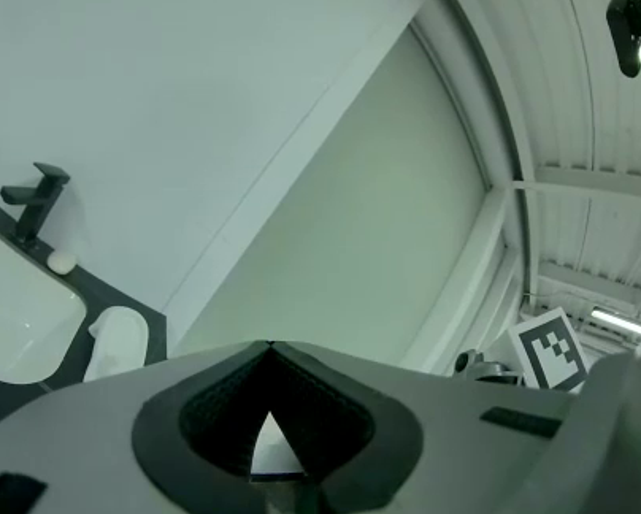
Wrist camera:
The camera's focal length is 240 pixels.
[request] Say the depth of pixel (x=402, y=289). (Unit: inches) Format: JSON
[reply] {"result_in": 57.0}
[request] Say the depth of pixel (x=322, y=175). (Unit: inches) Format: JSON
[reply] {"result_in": 35.5}
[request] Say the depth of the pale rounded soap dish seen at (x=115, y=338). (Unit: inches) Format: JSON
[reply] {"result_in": 11.0}
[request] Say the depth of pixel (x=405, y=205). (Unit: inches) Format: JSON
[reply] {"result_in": 49.5}
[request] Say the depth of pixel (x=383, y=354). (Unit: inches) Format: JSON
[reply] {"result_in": 61.0}
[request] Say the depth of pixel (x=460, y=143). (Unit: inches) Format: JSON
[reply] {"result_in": 59.1}
